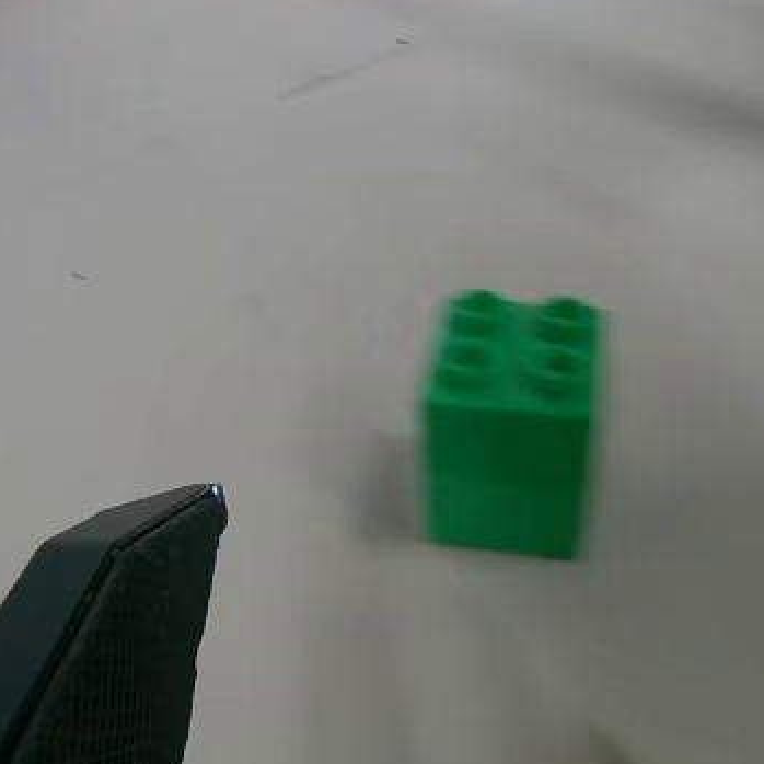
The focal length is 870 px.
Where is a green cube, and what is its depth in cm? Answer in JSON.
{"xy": [515, 377], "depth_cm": 14.8}
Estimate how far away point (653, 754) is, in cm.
13.4
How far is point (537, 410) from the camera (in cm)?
14.2
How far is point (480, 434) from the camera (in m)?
0.146
